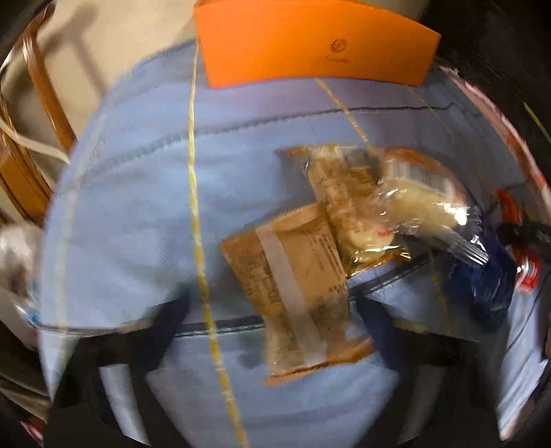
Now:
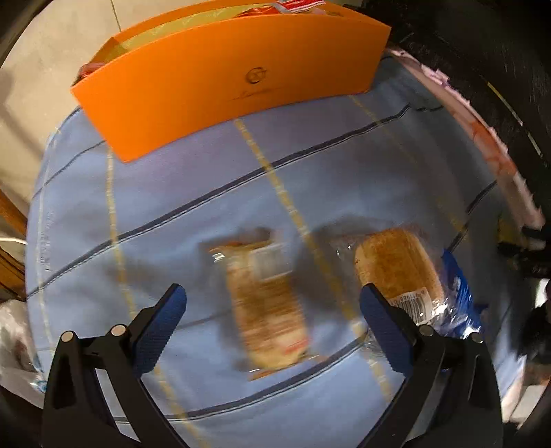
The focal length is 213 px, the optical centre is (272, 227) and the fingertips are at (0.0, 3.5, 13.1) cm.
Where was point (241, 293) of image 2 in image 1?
[331, 176]
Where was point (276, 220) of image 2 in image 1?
[353, 141]
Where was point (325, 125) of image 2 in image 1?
[387, 99]
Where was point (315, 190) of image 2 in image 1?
[380, 132]
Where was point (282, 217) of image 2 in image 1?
[358, 141]
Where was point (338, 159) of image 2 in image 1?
[398, 120]
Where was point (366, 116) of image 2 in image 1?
[419, 101]
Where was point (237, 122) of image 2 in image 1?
[317, 80]
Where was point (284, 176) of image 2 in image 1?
[357, 118]
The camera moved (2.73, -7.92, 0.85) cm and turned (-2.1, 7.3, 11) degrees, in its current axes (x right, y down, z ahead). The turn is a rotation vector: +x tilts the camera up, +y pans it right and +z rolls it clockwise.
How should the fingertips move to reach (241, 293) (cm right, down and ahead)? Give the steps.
Same point in image 1: (331, 176)
Lens distortion: small
Corrected for the turn = (331, 176) rotated by (2.1, -7.3, -11) degrees = (292, 161)
Shift in y = 161 - 293 = -132 px
Pixels from centre = 161 - 227 = -66 px
Depth = (focal length · move down - pixels from centre · move ahead) / shift = (213 · (-7.92) - (-66) · 0.85) / (-132) = (-1686.96 - (-56.1)) / (-132) = -1630.86 / (-132) = 12.4 cm
Right of the camera ≈ -1.9 cm
Down from the camera ≈ 4.0 cm
Offset = (right, down, depth) - fingertips = (-1.9, 4.0, 12.4) - (0.0, 3.5, 13.1) = (-1.9, 0.5, -0.7) cm
Is that point where the fingertips would close? yes
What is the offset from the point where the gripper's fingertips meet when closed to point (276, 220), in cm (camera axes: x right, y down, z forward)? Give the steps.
Same point in image 1: (353, 141)
Lens distortion: too large to triangulate
Estimated depth ≈ 15.3 cm
Right of the camera = (x - centre x) · depth / focal length = (276 - 272) · 15.3 / 213 = 0.3 cm
Down from the camera = (y - centre y) · depth / focal length = (220 - 227) · 15.3 / 213 = -0.5 cm
Offset = (right, down, depth) - fingertips = (0.3, -0.5, 15.3) - (0.0, 3.5, 13.1) = (0.3, -4.0, 2.2) cm
Is that point where the fingertips would close? no
